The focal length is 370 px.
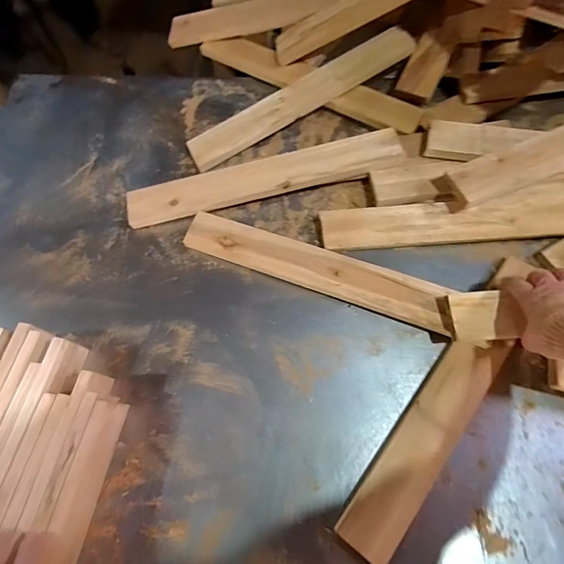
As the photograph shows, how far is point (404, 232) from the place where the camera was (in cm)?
62.7

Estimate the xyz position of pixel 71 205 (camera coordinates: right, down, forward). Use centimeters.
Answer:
(-40.2, -14.5, 70.5)

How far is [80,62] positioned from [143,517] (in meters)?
2.118

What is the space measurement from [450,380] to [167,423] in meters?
0.419

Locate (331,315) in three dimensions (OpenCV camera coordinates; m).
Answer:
(0.078, 0.053, 0.586)

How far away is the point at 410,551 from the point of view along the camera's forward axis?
470mm

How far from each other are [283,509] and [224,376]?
197 mm

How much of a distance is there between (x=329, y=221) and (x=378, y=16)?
44.9 cm

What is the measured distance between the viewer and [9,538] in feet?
1.403

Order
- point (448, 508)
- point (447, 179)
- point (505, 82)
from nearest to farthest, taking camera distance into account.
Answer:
point (448, 508) < point (447, 179) < point (505, 82)

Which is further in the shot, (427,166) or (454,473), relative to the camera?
(427,166)

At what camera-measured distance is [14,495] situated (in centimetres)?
45.6

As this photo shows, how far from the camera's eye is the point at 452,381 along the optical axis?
1.762ft

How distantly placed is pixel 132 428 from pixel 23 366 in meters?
0.173

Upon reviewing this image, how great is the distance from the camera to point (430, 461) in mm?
492

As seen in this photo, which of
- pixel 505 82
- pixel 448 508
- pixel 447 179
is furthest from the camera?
pixel 505 82

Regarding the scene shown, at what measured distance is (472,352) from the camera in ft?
1.816

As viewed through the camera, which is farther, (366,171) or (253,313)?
(366,171)

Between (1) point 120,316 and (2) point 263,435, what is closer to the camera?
(2) point 263,435

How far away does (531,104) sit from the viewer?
0.759 meters

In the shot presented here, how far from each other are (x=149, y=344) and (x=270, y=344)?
0.192m

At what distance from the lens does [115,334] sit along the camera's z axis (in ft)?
1.977

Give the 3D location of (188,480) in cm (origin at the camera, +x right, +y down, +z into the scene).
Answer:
(-12.9, 27.3, 51.0)
